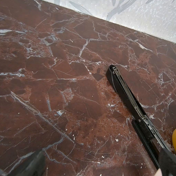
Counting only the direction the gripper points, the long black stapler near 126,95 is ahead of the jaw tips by 0.170 m.
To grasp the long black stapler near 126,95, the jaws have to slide right.
